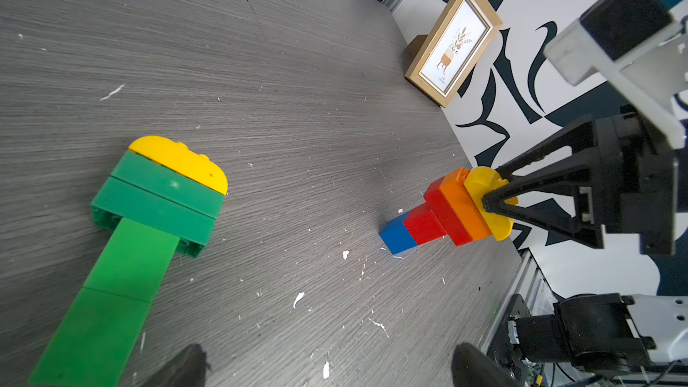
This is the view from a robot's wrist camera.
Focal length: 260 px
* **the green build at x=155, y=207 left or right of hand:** left
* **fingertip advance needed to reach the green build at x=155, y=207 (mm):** 80
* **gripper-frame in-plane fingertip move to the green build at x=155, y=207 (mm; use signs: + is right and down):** (-103, -20)
